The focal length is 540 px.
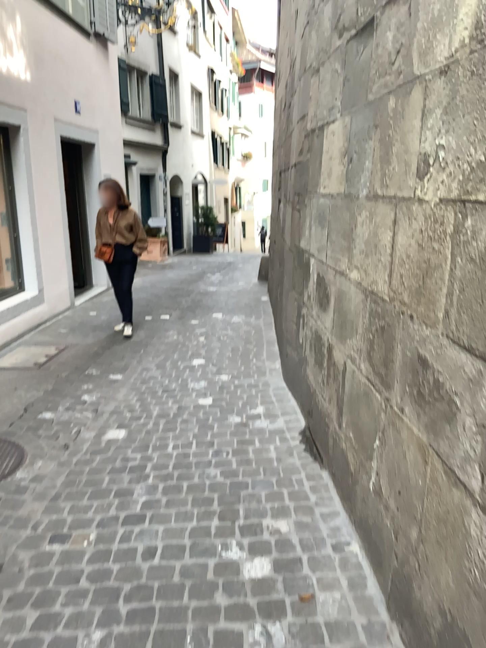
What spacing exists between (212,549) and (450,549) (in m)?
1.07

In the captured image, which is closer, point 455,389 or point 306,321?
point 455,389

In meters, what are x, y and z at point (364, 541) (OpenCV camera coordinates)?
(0.48, 0.88, 2.12)

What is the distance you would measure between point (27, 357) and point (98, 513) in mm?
2815

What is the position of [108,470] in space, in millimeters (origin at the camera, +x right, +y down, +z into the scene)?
(-693, 802, 2820)

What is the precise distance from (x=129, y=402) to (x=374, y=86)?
2.59 meters

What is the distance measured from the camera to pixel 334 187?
264 centimetres

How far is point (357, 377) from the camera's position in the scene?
227 cm

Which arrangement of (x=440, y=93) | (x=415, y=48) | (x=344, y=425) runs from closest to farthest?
1. (x=440, y=93)
2. (x=415, y=48)
3. (x=344, y=425)

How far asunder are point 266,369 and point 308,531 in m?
2.18

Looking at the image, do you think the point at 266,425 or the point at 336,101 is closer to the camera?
the point at 336,101

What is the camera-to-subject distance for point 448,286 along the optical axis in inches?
56.3

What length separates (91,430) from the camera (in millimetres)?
3299

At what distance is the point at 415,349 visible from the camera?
164 centimetres

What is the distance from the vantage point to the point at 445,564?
143 cm

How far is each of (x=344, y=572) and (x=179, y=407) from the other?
71.6 inches

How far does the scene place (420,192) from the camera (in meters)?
1.59

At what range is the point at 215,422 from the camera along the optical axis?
336 centimetres

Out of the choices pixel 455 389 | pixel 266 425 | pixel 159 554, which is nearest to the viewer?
pixel 455 389

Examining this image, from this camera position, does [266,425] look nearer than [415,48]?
No

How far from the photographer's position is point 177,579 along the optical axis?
6.59 feet

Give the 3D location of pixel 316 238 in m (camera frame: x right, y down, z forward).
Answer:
(0.43, -0.45, 3.10)

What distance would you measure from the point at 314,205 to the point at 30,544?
2.26m
